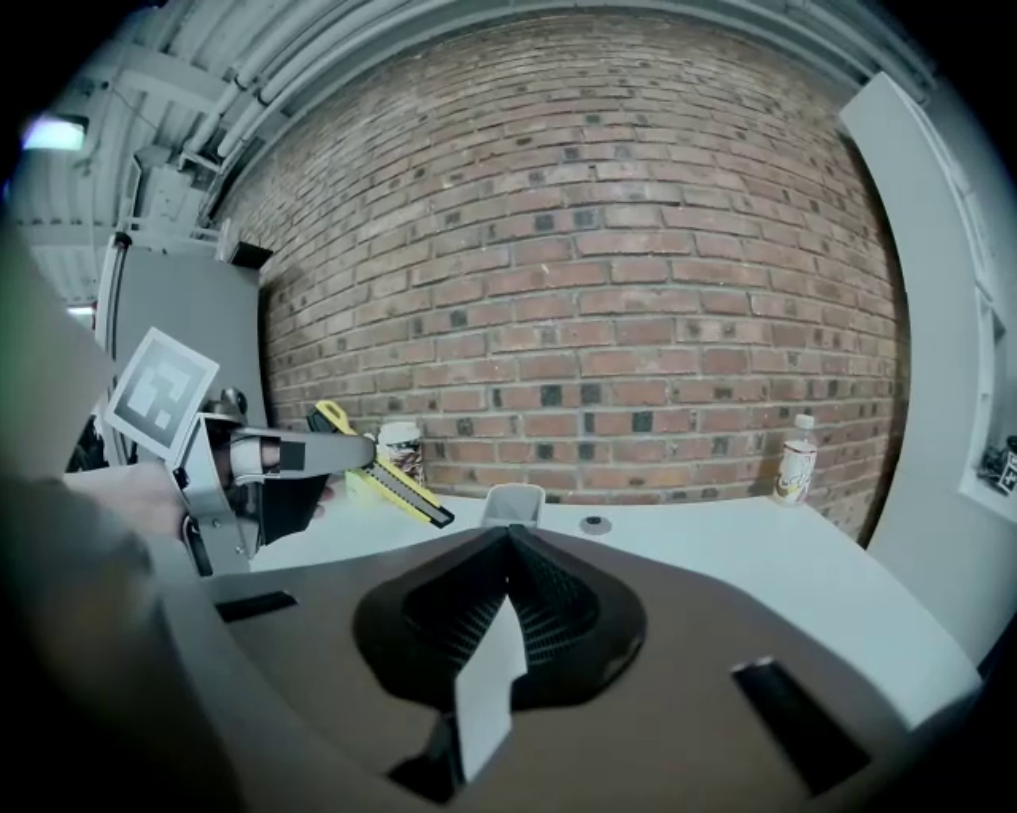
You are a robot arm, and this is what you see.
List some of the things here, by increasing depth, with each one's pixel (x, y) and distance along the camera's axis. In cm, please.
1. gray plastic container: [506, 505], 40.1 cm
2. white jar: [399, 440], 45.1 cm

